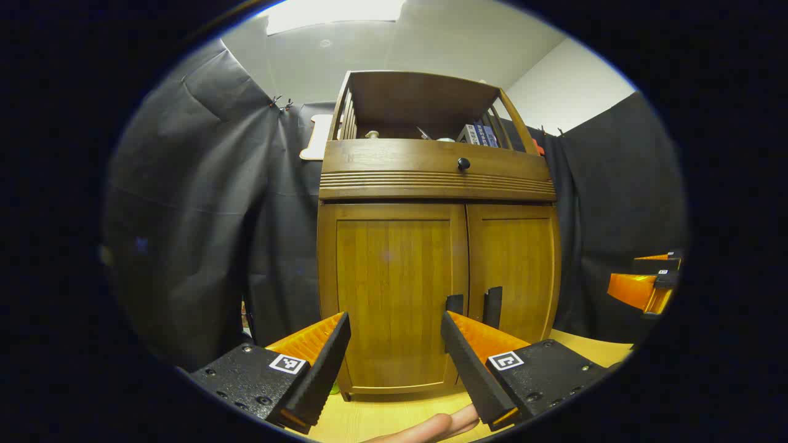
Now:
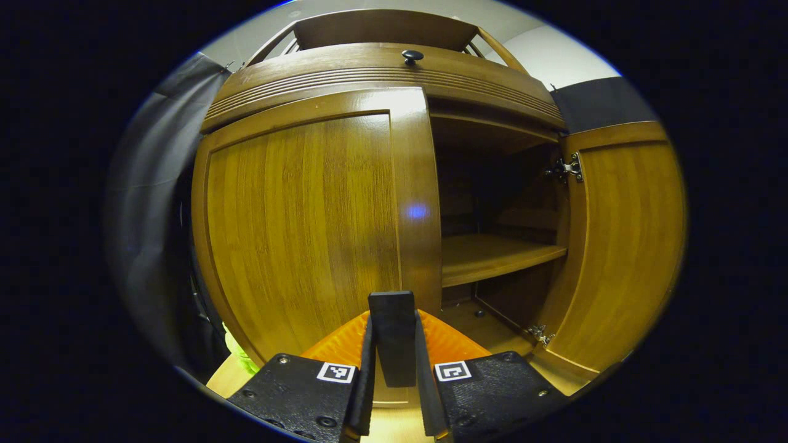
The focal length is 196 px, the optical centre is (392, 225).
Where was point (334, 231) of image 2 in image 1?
[426, 275]
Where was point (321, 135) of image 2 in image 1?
[418, 224]
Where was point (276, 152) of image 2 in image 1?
[392, 231]
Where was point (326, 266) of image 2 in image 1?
[419, 293]
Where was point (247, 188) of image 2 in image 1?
[373, 249]
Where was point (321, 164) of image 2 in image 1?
[420, 241]
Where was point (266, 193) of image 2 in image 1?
[388, 254]
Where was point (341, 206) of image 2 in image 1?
[430, 263]
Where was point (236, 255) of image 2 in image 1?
[359, 287]
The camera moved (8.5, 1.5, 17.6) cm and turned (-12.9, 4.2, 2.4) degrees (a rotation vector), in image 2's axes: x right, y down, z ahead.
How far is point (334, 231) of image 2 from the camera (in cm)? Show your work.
Same point in image 1: (426, 275)
Lens distortion: too large to triangulate
Estimated depth ≈ 16.4 cm
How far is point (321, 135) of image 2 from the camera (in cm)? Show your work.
Same point in image 1: (418, 224)
Lens distortion: too large to triangulate
Estimated depth ≈ 15.7 cm
